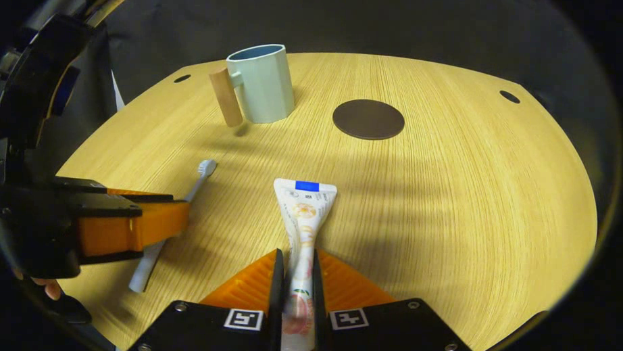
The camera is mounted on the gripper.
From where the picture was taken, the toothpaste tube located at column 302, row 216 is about 0.159 metres away.
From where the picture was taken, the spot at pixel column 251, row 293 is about 0.091 metres away.
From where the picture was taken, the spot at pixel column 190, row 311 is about 0.061 metres away.
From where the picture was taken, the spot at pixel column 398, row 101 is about 0.293 metres away.
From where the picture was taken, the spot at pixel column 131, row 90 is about 0.616 metres away.
